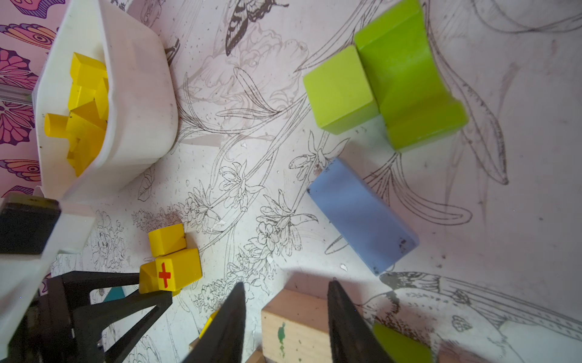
Listing the bare tan wooden block near (296,327) and the lime green arch block near (409,78) by position from left to right, someone accidentally reversed the order. Which ended up first, the lime green arch block near (409,78) or the bare tan wooden block near (296,327)? the lime green arch block
Panning which way, right or left, would bring the lime green arch block near (409,78) through the centre of the view before it exits? right
